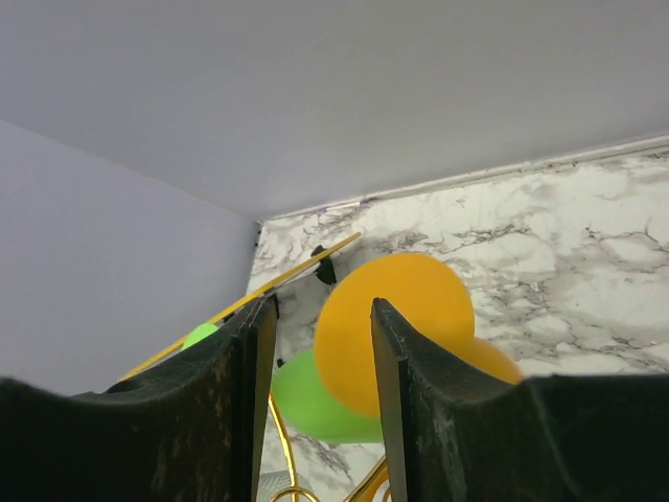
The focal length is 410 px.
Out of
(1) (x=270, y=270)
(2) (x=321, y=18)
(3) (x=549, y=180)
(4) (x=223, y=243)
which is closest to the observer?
(2) (x=321, y=18)

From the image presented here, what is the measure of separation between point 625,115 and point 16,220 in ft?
2.804

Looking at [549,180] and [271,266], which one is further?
[271,266]

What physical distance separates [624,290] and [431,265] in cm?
32.9

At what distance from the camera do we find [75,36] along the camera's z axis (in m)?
0.428

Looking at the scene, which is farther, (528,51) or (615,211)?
(615,211)

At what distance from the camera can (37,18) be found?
41.0cm

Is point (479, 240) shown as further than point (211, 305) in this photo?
No

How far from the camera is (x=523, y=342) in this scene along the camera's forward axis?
0.458 metres

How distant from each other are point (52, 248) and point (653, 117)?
858 mm

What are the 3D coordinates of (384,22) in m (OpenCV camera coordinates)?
(0.040, -0.200, 0.352)

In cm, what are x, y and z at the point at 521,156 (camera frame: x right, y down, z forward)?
(23.6, -12.6, 52.4)

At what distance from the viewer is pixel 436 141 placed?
52.4cm

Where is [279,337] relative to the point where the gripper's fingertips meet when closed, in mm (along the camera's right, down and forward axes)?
(-101, 134, 606)

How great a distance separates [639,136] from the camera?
0.437 m

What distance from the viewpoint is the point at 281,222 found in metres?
0.869

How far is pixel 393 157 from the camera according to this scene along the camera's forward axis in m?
0.581

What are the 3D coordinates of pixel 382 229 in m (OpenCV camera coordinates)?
(0.071, -0.039, 0.661)

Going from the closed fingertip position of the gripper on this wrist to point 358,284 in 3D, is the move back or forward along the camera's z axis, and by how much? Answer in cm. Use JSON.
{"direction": "forward", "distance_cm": 4.5}

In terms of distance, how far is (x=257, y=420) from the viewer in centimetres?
11.2

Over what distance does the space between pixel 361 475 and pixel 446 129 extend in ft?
1.518

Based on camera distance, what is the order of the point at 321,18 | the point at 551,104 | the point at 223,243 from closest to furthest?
the point at 321,18, the point at 551,104, the point at 223,243

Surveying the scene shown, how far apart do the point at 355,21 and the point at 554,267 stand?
13.10 inches

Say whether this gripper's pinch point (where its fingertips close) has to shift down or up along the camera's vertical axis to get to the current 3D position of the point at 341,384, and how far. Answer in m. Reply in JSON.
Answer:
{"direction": "down", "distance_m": 0.037}

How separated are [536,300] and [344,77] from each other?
0.325 metres

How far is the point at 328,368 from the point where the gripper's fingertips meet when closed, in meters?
0.045

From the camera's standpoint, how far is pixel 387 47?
1.245ft
